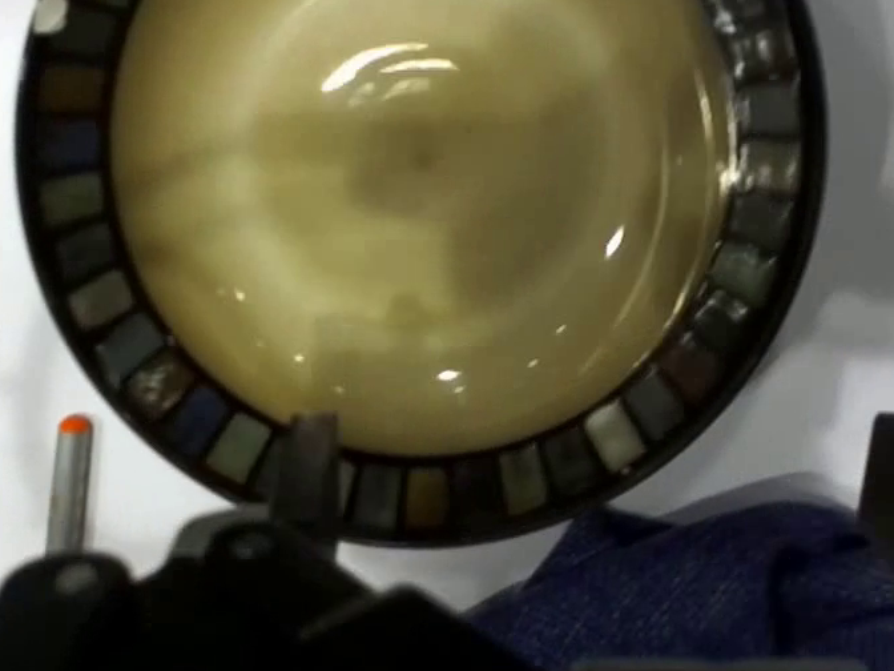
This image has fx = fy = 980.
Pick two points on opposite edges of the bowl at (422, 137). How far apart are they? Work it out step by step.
Physical size ≈ 19.8 cm
Edges: (21, 201), (818, 201)
Apparent size = 818 - 21 = 797 px
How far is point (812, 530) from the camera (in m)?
0.317
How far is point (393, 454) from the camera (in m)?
0.291
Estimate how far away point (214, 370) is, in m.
0.285
